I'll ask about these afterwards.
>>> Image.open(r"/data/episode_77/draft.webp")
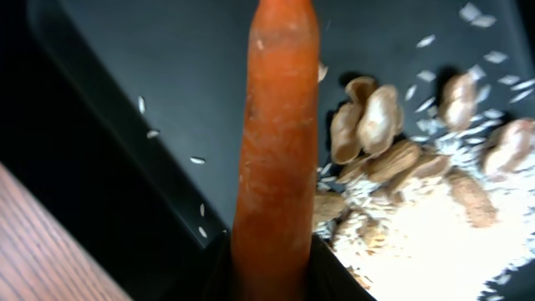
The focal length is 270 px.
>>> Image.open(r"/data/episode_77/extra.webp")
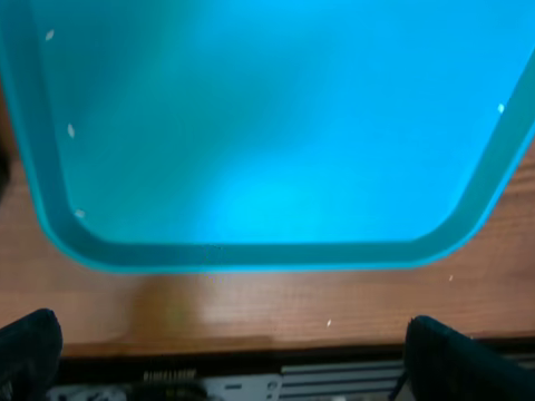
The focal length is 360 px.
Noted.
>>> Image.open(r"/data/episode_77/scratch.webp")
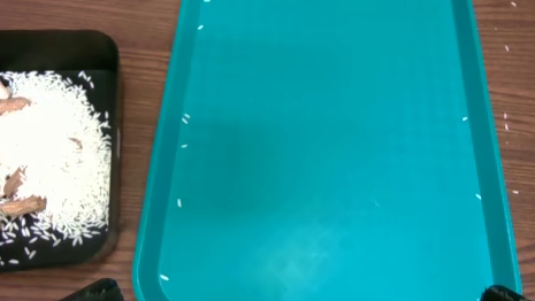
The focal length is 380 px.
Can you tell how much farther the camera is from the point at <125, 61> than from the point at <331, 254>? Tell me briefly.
6.3cm farther.
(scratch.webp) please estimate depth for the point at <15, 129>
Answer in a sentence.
The point at <15, 129> sits about 31.5cm away.
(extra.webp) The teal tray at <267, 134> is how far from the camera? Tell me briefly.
Approximately 22.0cm.
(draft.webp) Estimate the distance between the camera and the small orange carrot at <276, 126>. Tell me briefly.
About 7.1cm from the camera.
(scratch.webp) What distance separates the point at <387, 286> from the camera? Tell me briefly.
About 28.7cm.
